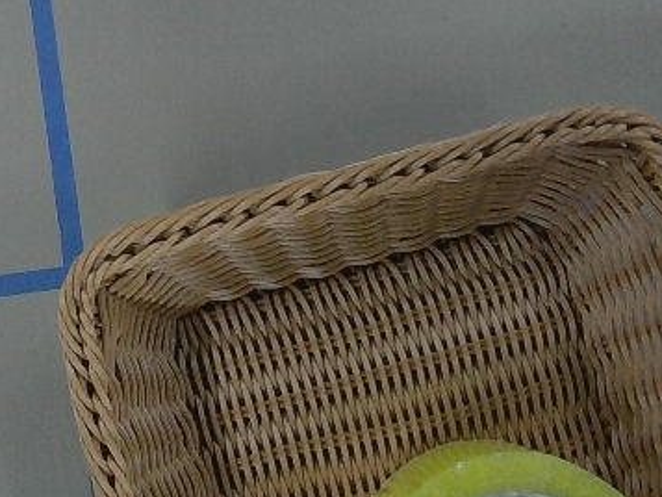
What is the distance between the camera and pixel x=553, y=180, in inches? It's 14.3 in away.
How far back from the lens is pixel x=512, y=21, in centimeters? I'd say 41.1 cm.
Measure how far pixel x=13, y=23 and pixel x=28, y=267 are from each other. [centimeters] approx 11.6 cm
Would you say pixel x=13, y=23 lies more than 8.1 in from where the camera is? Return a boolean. True
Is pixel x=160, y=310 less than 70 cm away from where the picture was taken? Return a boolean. True
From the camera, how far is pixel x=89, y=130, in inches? Looks like 15.3 in.
